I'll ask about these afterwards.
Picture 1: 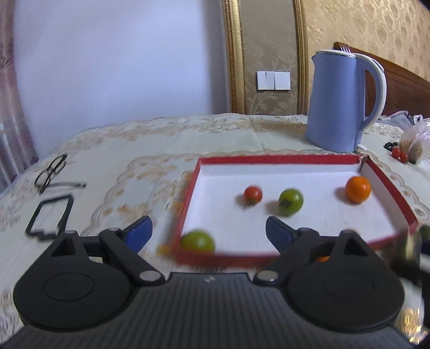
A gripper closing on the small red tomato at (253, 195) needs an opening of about 26mm.
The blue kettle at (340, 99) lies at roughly 341mm from the camera.
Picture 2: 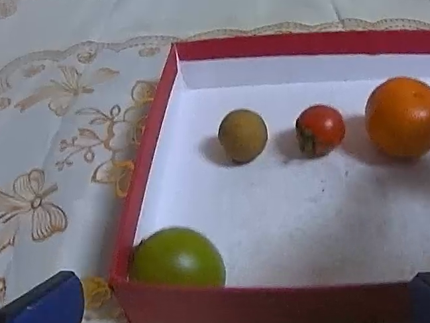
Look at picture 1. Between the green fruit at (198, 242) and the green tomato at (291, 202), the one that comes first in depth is the green fruit.
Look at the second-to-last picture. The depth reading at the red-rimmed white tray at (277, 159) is 321mm.
